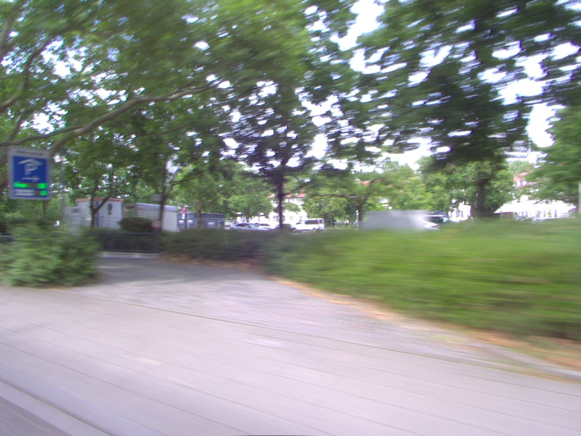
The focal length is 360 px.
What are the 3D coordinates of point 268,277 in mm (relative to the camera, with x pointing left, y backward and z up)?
(588, -9567, -1534)

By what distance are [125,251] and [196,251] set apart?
21.7 ft

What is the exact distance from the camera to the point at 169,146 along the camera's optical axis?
18098mm

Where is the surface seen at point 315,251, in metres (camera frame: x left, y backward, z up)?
(-0.58, -8.57, -0.76)

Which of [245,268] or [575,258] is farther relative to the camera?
[245,268]

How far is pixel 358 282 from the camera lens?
20.3 ft

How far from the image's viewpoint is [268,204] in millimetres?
42580

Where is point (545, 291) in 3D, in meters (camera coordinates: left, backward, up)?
(-2.73, -3.96, -0.76)

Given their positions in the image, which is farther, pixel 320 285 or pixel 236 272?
pixel 236 272

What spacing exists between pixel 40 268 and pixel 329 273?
6619 millimetres

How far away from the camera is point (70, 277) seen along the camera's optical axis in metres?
8.18

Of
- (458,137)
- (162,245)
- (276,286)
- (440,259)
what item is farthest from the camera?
(162,245)

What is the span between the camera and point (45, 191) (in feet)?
36.7

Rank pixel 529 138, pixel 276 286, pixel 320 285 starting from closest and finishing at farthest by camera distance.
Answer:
pixel 320 285
pixel 276 286
pixel 529 138

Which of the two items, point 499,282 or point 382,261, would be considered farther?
point 382,261

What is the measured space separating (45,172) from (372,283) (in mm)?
11030

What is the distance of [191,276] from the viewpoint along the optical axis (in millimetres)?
9750

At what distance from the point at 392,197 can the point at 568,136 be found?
38.1 ft

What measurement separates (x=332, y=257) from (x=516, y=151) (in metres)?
12.5

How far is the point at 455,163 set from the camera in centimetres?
1256

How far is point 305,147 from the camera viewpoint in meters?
12.7

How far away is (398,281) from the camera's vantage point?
17.6 ft

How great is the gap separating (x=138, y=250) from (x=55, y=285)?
9.15 metres
